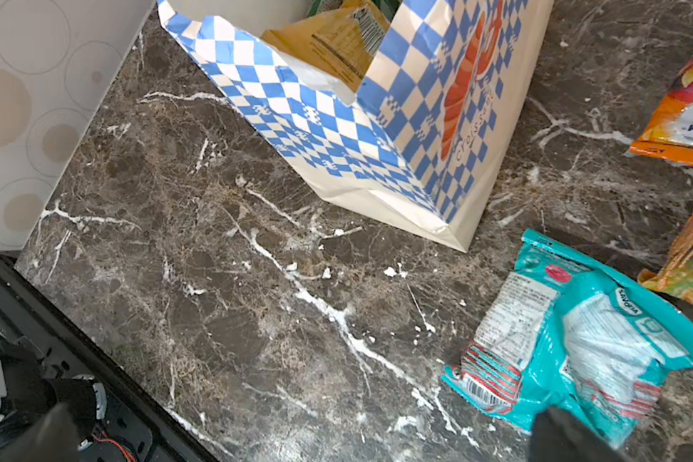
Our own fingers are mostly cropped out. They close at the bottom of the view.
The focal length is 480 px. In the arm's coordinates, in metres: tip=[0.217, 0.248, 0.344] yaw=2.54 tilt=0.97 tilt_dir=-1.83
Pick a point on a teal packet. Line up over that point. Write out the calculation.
Teal packet: pixel (581, 341)
Spot straight below the gripper: (491, 413)
Gap right in the picture ≈ 0.065 m
Gap up in the picture ≈ 0.042 m
Picture right, in the arm's axes = (cos(yaw), sin(yaw)) = (cos(2.54), sin(2.54)) = (-0.824, 0.566)
Picture up, in the arm's axes = (-sin(yaw), cos(yaw)) = (-0.566, -0.824)
Move = gap right · picture right + gap up · picture up = 0.065 · (-0.824, 0.566) + 0.042 · (-0.566, -0.824) = (-0.077, 0.002) m
Goal = tip + move = (0.217, 0.248) + (-0.077, 0.002) = (0.140, 0.250) m
Length of the move = √((-0.077)² + 0.002²) = 0.077 m
Lined up before the move (within 0.02 m)? 0.077 ≥ 0.02, so no
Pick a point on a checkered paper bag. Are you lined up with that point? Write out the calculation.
Checkered paper bag: pixel (401, 155)
Spot straight below the gripper: (491, 413)
Gap right in the picture ≈ -0.007 m
Gap up in the picture ≈ 0.115 m
Picture right, in the arm's axes = (cos(yaw), sin(yaw)) = (cos(2.54), sin(2.54)) = (-0.824, 0.566)
Picture up, in the arm's axes = (-sin(yaw), cos(yaw)) = (-0.566, -0.824)
Move = gap right · picture right + gap up · picture up = -0.007 · (-0.824, 0.566) + 0.115 · (-0.566, -0.824) = (-0.059, -0.099) m
Goal = tip + move = (0.217, 0.248) + (-0.059, -0.099) = (0.158, 0.149) m
Length of the move = √((-0.059)² + (-0.099)²) = 0.115 m
Lined up (within 0.02 m)? 0.115 ≥ 0.02, so no
